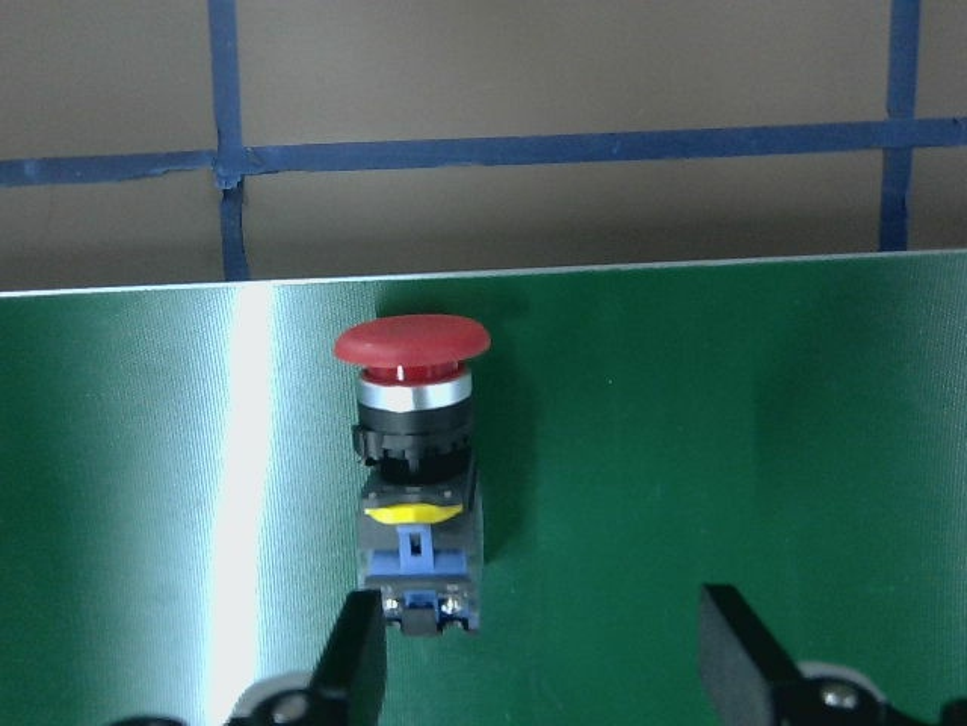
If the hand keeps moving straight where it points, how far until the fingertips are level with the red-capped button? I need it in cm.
2.1 cm.
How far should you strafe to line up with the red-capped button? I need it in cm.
Left by 3.0 cm.
